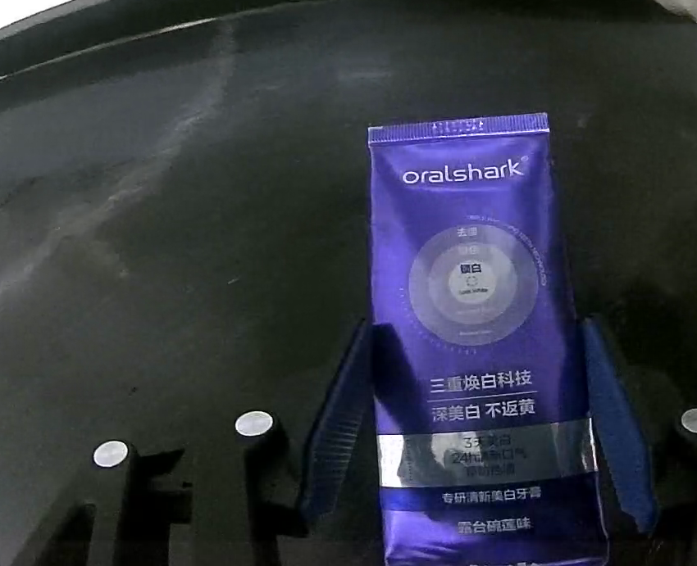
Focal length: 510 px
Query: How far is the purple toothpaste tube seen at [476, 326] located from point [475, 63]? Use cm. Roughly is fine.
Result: The distance is about 22 cm.
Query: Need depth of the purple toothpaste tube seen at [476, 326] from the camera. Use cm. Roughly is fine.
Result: Estimated at 12 cm.
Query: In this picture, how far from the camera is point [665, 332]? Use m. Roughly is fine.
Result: Maybe 0.20 m.
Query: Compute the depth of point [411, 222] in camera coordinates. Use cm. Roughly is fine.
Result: Around 13 cm.
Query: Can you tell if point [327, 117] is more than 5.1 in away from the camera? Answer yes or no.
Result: Yes
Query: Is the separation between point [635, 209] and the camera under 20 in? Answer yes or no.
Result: Yes
